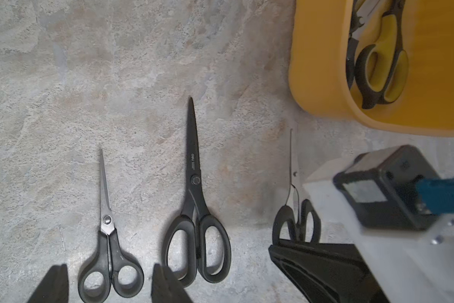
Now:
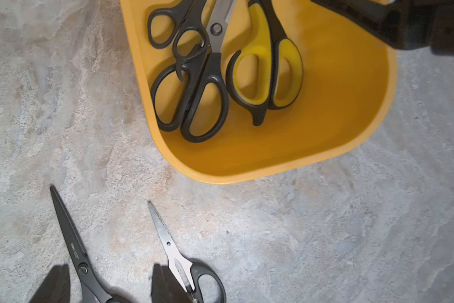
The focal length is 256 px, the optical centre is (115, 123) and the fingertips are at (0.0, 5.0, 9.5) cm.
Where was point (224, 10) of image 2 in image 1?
[369, 9]
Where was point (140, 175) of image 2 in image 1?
[261, 118]
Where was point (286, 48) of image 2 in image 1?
[402, 58]
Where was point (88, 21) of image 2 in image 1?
out of view
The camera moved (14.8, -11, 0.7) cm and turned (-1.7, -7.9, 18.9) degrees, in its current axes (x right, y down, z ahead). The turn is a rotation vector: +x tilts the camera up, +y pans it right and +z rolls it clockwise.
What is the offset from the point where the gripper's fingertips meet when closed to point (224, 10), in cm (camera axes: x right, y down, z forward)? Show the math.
Match in image 1: (369, 9)
Lens distortion: small
Without the rotation = (369, 9) rotated by (1.7, 7.9, -18.9) degrees = (391, -116)
Disparity in x = 391 - 224 = 167 px
Pixels from centre = 391 - 115 = 276 px
Depth = (focal length * move right - pixels from centre * move ahead) / disparity = (256 * 14.8 - 276 * 0.7) / 167 = (3788.8 - 193.2) / 167 = 3595.6 / 167 = 21.5 cm
Right of the camera ≈ 9.2 cm
Down from the camera ≈ -8.9 cm
From the fingertips = (right, down, depth) - fingertips = (9.2, -8.9, 21.5) - (0.0, 5.0, 9.5) = (9.2, -13.9, 12.0) cm
Between the fingers? no
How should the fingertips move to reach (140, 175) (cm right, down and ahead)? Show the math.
Match in image 1: (261, 118)
Lens distortion: small
Without the rotation = (261, 118) rotated by (1.7, 7.9, -18.9) degrees = (300, 52)
Disparity in x = 300 - 140 = 160 px
Pixels from centre = 300 - 115 = 185 px
Depth = (focal length * move right - pixels from centre * move ahead) / disparity = (256 * 14.8 - 185 * 0.7) / 160 = (3788.8 - 129.5) / 160 = 3659.3 / 160 = 22.9 cm
Right of the camera ≈ 2.2 cm
Down from the camera ≈ 4.4 cm
From the fingertips = (right, down, depth) - fingertips = (2.2, 4.4, 22.9) - (0.0, 5.0, 9.5) = (2.2, -0.6, 13.4) cm
Between the fingers? no
